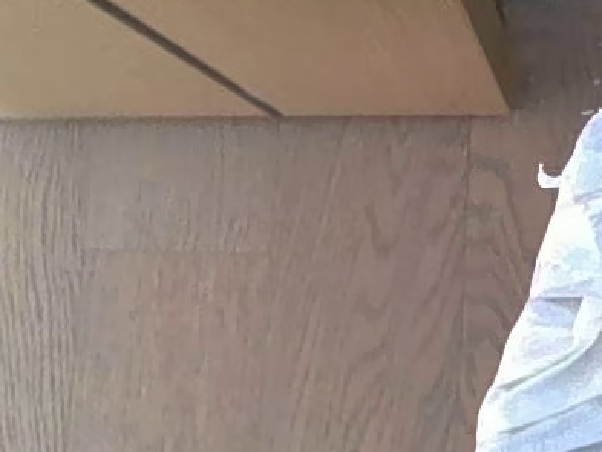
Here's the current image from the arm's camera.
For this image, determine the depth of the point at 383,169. 67.0 centimeters
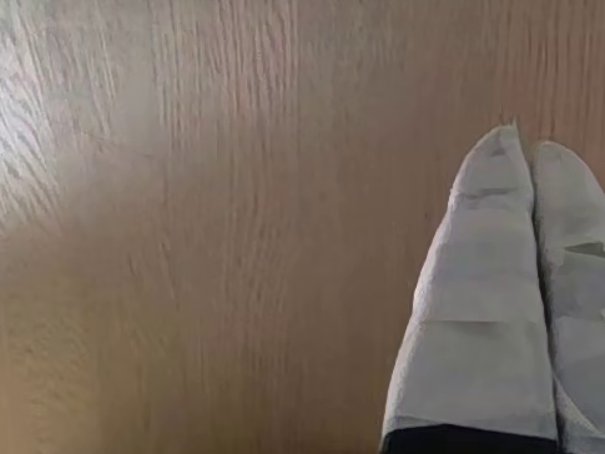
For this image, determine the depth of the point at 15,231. 78.0 centimeters
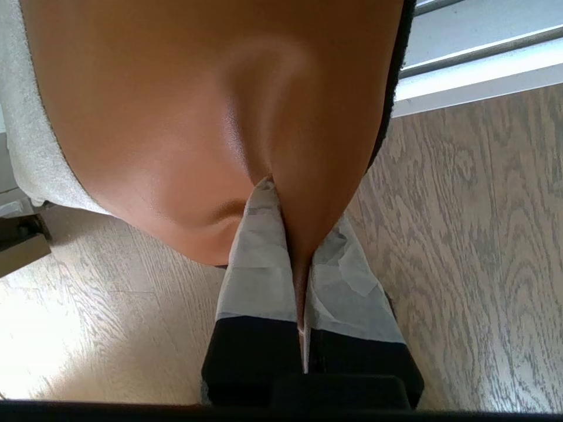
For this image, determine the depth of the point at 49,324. 85.4 centimeters
